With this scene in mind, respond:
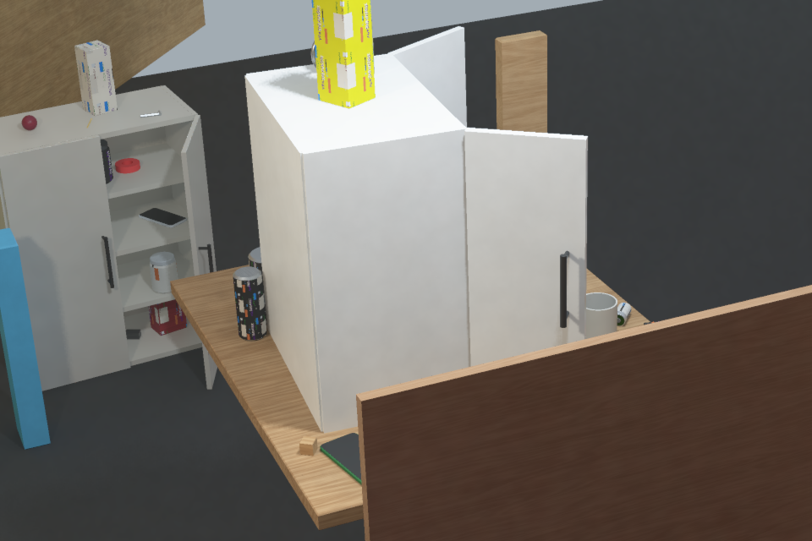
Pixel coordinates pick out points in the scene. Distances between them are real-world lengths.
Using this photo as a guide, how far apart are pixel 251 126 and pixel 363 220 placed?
15.51 inches

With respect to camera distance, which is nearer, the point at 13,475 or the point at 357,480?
the point at 357,480

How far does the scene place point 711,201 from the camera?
18.577 feet

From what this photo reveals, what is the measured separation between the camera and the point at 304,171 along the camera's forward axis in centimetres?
250.9

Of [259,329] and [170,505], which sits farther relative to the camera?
[170,505]

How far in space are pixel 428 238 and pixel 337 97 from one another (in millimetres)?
284

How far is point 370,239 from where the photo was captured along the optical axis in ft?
8.513

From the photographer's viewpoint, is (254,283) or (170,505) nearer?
(254,283)

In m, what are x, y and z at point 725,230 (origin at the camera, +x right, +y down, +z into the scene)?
(1.079, -0.136, 5.445)

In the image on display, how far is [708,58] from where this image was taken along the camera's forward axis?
7.026 meters

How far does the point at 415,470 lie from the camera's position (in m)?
2.196

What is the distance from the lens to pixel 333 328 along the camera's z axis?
2.642m

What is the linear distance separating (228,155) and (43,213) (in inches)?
72.52

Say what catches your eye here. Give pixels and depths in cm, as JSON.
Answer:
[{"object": "can", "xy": [249, 303], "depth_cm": 298.4}]

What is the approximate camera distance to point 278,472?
4.221m

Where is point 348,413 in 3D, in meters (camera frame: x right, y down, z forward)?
(-0.098, 0.242, 2.719)

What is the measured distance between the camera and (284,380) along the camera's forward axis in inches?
113.59

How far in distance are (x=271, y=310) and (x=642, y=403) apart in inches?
36.04
